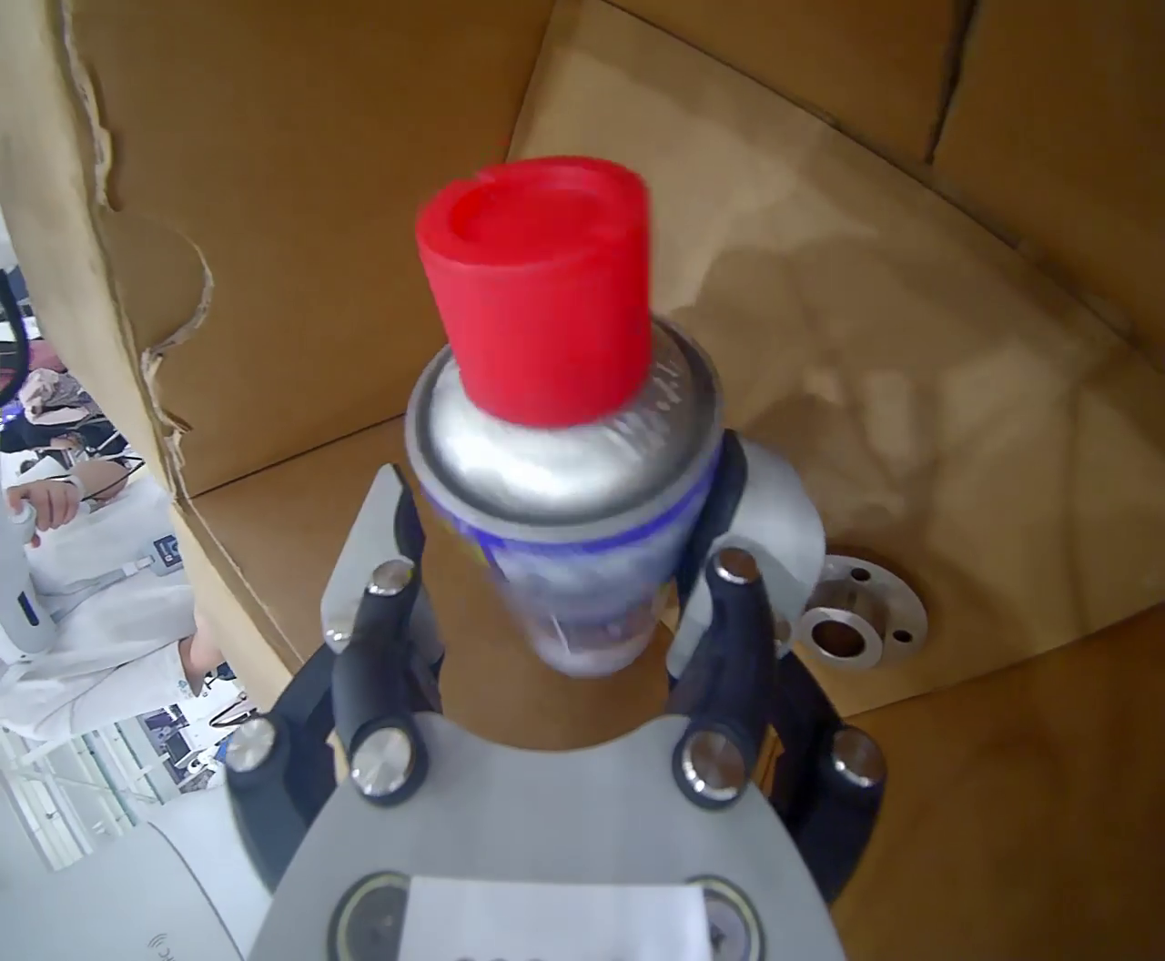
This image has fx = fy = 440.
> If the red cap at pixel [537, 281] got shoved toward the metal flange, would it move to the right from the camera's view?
yes
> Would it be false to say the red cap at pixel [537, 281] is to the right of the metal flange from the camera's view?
yes
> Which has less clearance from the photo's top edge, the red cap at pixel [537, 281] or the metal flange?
the red cap
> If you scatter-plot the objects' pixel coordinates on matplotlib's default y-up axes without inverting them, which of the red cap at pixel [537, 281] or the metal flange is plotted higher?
the metal flange
